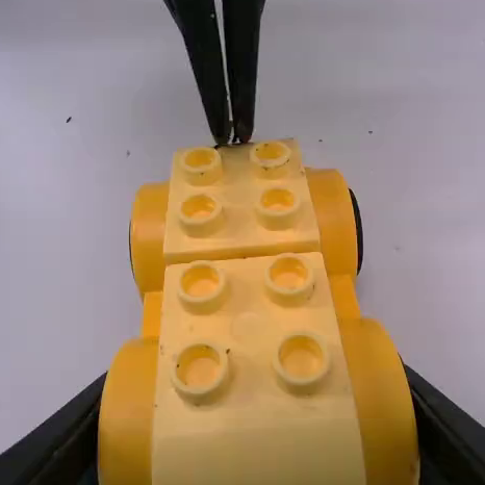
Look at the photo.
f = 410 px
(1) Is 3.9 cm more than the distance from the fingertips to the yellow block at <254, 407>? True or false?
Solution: True.
